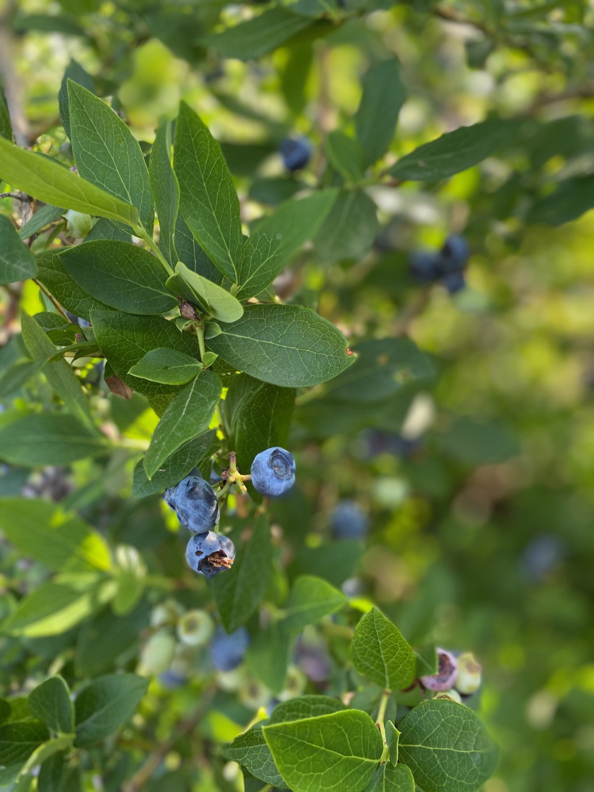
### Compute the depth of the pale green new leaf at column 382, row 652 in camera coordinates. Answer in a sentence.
The distance from the camera to the pale green new leaf at column 382, row 652 is 28.7 cm.

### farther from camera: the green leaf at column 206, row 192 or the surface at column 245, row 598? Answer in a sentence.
Between the green leaf at column 206, row 192 and the surface at column 245, row 598, the greater distance from the camera belongs to the surface at column 245, row 598.

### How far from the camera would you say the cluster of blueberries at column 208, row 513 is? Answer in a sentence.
Relative to the camera, the cluster of blueberries at column 208, row 513 sits at a depth of 26.1 cm.

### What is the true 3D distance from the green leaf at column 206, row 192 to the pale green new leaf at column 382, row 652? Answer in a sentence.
The distance separating the green leaf at column 206, row 192 and the pale green new leaf at column 382, row 652 is roughly 13.0 cm.

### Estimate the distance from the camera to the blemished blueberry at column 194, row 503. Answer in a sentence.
In camera coordinates, the blemished blueberry at column 194, row 503 has a depth of 26.0 cm.

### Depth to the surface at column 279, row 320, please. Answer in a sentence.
The surface at column 279, row 320 is at a depth of 27.0 cm.

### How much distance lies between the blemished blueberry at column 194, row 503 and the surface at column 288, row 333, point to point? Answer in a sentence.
The segment joining the blemished blueberry at column 194, row 503 and the surface at column 288, row 333 has a length of 4.9 cm.

